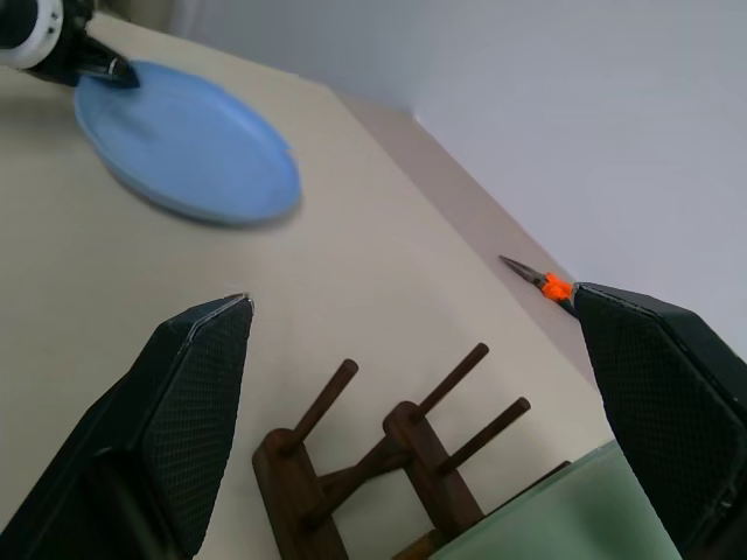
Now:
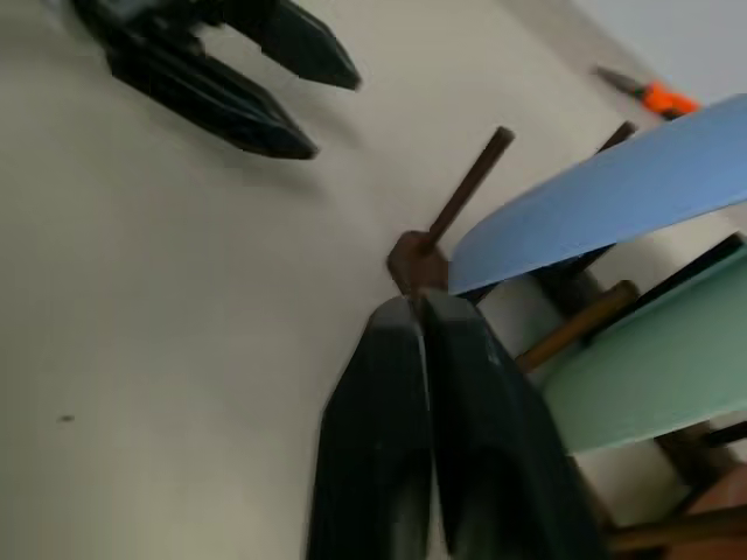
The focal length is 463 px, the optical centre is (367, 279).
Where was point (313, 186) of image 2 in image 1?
hidden
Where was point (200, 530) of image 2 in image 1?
out of view
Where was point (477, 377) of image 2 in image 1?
on the gripper
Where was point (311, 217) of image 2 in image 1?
hidden
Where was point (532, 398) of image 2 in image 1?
on the gripper
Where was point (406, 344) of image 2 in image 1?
on the gripper
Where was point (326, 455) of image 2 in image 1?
on the gripper
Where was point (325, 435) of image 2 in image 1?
on the gripper
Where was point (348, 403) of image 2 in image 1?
on the gripper
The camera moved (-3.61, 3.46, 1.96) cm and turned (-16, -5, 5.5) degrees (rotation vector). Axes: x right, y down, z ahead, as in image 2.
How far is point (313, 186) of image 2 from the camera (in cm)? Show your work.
Same point in image 1: hidden, so can't triangulate
Depth by eye ≈ 26.4 cm
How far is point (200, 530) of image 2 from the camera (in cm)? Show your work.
Same point in image 1: out of view, so can't triangulate
Depth by eye ≈ 15.5 cm
